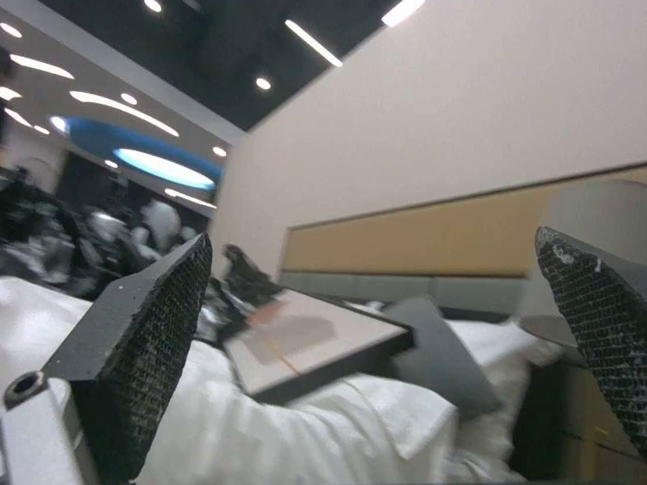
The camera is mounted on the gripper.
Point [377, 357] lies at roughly 0.751 m from the camera.
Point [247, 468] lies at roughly 0.496 m from the camera.
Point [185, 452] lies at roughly 0.463 m from the camera.
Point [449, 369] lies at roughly 0.786 m from the camera.
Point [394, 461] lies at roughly 0.579 m from the camera.
